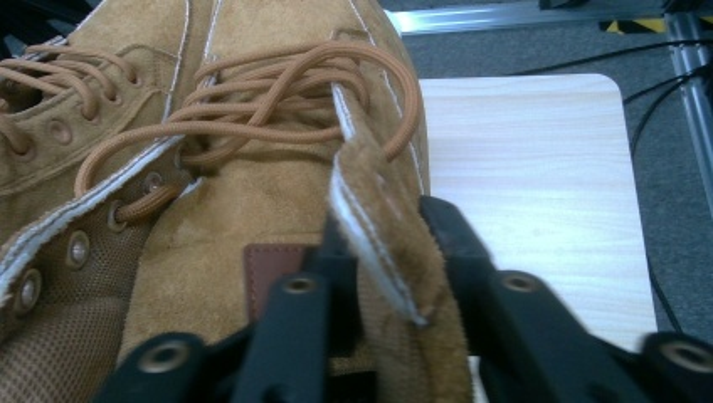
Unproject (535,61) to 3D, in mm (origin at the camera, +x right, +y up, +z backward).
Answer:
(511, 399, -1032)

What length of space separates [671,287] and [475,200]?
2.586 feet

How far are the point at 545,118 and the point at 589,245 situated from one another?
0.139 meters

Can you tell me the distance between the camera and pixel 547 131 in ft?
1.261

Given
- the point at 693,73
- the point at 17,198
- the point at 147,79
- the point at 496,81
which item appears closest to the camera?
the point at 17,198

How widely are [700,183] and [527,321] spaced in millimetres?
1157

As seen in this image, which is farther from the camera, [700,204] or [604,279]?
[700,204]

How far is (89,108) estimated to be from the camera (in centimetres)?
15.1

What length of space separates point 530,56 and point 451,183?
860 millimetres

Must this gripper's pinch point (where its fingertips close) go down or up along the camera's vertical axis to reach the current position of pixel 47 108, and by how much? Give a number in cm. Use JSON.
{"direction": "up", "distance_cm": 4.2}

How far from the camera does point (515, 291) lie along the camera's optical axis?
0.070 meters

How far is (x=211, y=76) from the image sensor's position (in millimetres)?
177

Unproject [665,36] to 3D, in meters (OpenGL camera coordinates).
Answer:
(0.840, 0.450, -0.987)

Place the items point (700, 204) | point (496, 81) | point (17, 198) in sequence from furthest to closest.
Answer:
point (700, 204) → point (496, 81) → point (17, 198)

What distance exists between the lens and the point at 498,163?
384mm

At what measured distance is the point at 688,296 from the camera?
83.1cm

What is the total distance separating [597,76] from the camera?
1.286 feet

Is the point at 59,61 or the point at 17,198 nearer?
the point at 17,198

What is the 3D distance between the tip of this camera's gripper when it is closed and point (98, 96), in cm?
14.0

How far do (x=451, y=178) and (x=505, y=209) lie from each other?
6.2 cm

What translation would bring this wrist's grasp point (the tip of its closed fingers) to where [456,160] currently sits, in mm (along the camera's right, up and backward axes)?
(99, 51, -281)

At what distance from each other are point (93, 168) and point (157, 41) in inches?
3.76

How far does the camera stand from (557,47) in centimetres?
103.2

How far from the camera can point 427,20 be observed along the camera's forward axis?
44.07 inches

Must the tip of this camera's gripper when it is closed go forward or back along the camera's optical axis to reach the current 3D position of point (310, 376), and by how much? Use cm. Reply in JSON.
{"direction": "back", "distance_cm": 6.0}

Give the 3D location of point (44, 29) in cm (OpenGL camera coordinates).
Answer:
(-111.3, 61.7, -130.0)

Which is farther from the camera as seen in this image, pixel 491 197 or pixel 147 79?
pixel 491 197
